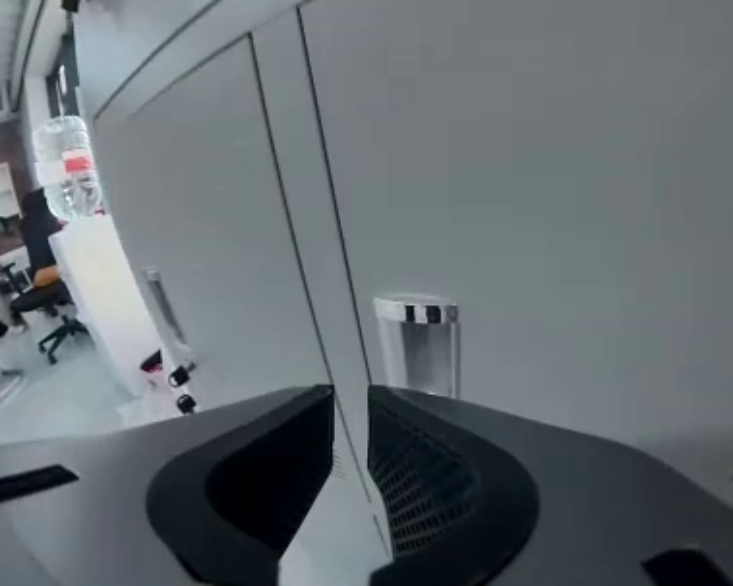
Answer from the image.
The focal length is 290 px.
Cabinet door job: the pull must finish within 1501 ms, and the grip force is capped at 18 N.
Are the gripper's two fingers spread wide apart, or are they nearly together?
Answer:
The fingers are nearly together, with just a narrow gap between their tips.
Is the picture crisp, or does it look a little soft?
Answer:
It looks a little soft, with fine details somewhat blurred.
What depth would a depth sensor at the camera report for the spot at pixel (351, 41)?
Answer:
8.8 centimeters
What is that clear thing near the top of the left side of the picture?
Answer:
It is a large clear plastic water bottle, like those used on a water cooler.
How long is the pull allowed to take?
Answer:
The pull must finish within 1501 ms.
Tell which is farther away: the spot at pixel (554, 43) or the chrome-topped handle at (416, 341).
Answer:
the chrome-topped handle at (416, 341)
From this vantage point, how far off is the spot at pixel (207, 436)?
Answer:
7.0 centimeters
